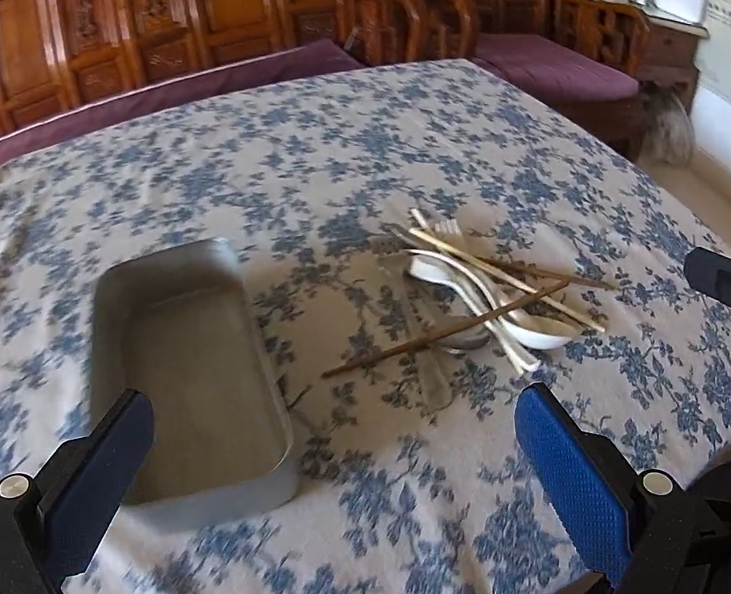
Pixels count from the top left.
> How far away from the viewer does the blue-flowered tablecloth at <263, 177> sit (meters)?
Around 0.505 m
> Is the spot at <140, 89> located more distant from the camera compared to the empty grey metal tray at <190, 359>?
Yes
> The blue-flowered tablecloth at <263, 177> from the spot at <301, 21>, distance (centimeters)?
Around 100.5 cm
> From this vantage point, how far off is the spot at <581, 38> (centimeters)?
Around 123.7 cm
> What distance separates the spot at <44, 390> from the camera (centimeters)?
Around 29.9 cm
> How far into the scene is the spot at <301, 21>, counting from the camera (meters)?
Around 1.202 m
